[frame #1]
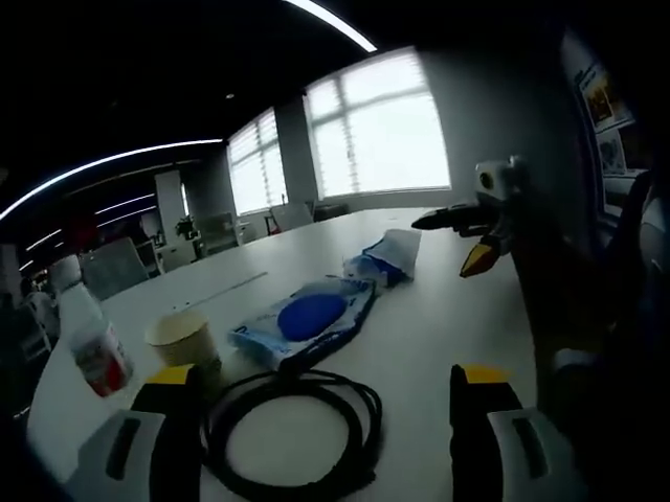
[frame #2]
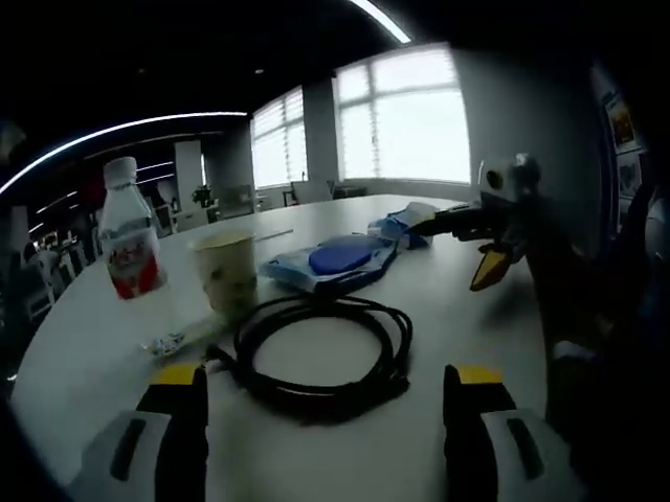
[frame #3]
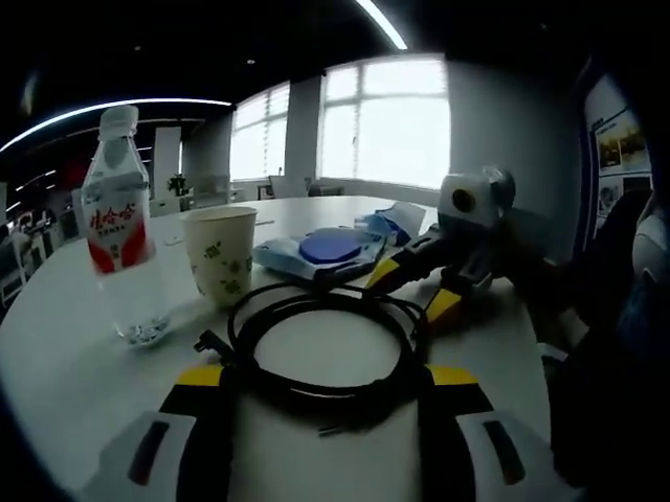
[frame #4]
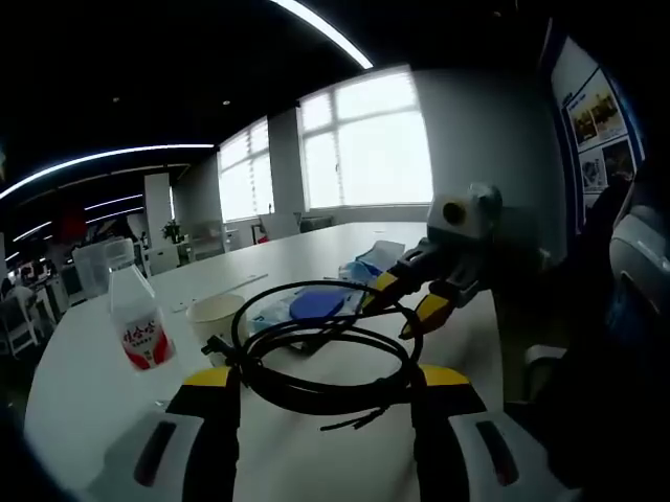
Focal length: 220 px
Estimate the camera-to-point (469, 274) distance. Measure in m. 0.21
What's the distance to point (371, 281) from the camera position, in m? 0.45
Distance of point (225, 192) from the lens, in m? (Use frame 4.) 4.48
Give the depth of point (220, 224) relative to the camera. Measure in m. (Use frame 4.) 2.58
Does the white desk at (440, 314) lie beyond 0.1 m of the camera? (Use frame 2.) yes
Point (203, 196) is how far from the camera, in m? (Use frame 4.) 4.86
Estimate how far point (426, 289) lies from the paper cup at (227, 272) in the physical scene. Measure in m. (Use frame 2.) 0.22
